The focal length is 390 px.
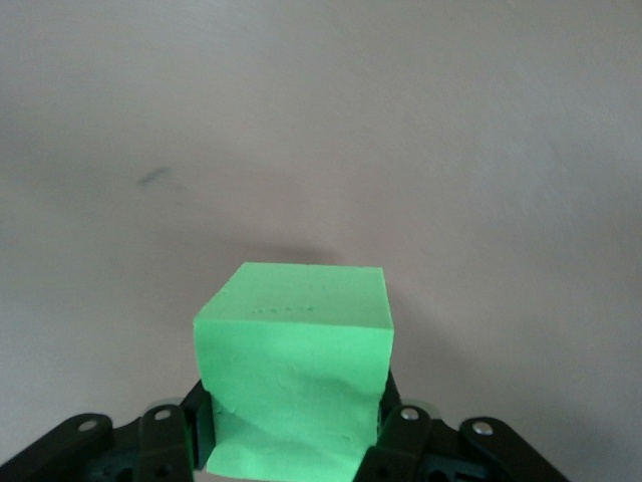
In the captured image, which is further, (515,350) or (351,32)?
(515,350)

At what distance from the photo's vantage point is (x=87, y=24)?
20.3cm

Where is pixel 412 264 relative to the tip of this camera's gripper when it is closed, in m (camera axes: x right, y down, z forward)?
(0.058, -0.052, 0.047)

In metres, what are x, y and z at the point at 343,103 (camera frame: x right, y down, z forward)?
(0.010, -0.073, 0.200)

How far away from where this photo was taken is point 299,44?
197mm

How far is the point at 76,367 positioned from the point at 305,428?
0.607 ft

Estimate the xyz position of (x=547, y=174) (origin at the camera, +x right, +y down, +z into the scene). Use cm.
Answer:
(11.4, -3.6, 19.8)

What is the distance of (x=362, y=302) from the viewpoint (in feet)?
0.45

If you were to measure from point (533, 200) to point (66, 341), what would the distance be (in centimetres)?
28.2

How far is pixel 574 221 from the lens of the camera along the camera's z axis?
0.659ft

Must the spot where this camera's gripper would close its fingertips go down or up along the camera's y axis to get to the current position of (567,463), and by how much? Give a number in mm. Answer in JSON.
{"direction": "down", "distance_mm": 64}

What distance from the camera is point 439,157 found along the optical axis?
20.1cm

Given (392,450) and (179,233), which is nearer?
(392,450)

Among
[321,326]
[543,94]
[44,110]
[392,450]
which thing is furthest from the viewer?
[44,110]

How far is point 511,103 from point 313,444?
180mm

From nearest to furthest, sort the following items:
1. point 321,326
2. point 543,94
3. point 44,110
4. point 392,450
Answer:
point 392,450 < point 321,326 < point 543,94 < point 44,110

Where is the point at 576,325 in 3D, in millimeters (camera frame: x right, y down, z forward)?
(137, 44, 210)

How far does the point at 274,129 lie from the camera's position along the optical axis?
20.5cm

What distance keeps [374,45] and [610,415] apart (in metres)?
0.24

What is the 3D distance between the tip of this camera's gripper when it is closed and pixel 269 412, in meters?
0.04

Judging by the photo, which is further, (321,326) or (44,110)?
(44,110)

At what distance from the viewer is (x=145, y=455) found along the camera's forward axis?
0.292 ft

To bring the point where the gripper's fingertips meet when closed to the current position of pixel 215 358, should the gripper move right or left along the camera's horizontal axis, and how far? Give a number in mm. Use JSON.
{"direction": "left", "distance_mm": 25}

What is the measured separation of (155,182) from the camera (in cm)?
21.5

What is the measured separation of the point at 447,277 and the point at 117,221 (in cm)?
18.8

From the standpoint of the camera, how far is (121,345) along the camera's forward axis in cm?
23.4

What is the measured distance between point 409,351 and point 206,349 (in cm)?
13.3
